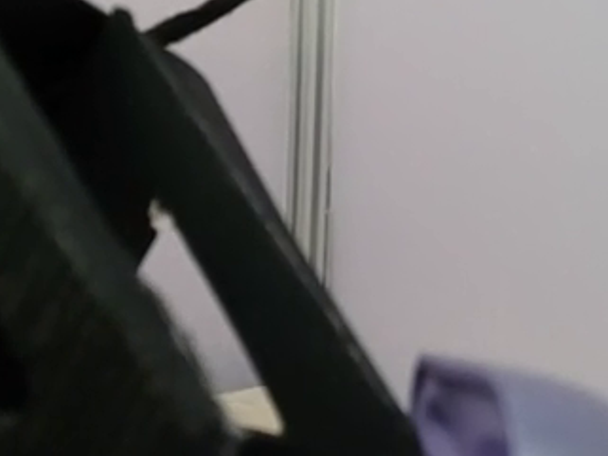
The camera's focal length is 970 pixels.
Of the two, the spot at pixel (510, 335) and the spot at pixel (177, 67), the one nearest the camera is the spot at pixel (177, 67).
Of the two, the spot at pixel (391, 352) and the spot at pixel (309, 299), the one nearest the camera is the spot at pixel (309, 299).
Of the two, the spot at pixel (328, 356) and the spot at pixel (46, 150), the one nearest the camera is the spot at pixel (46, 150).
